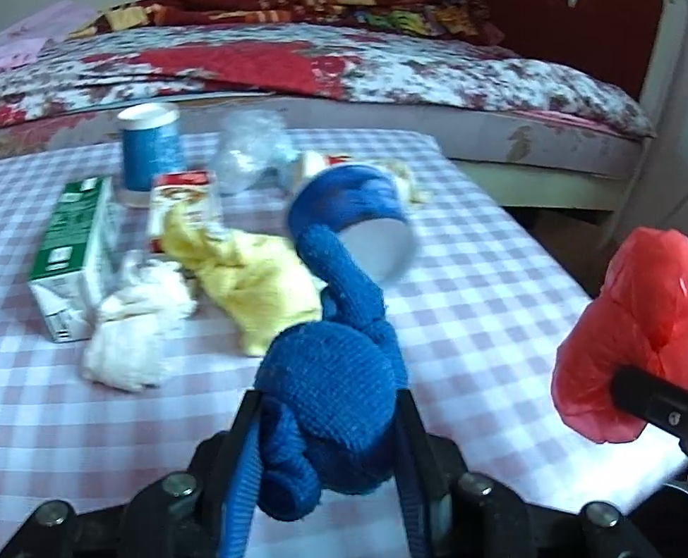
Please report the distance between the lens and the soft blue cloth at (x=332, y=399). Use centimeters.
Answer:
Approx. 10.1 centimeters
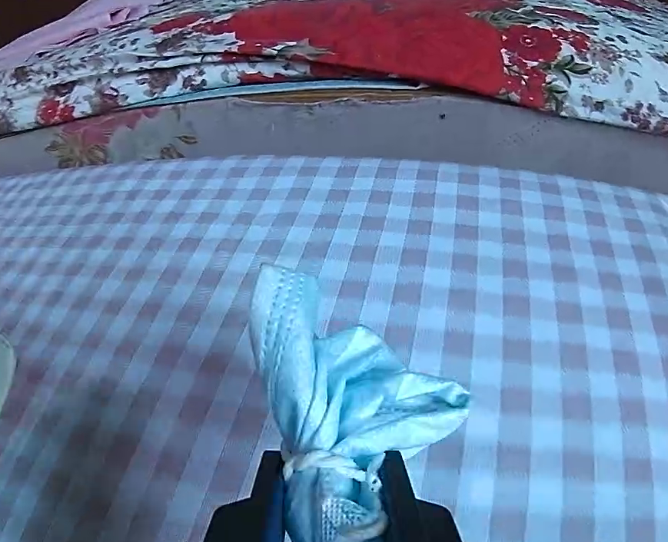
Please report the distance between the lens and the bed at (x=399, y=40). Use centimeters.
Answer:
Approx. 37.3 centimeters
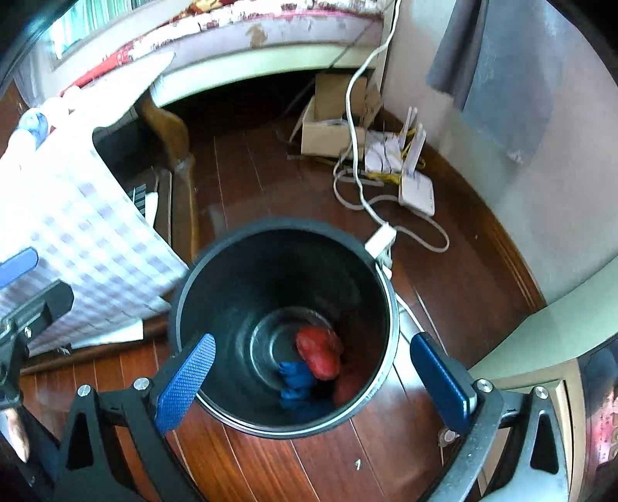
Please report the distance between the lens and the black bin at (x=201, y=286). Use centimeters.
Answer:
Approx. 26.0 centimeters
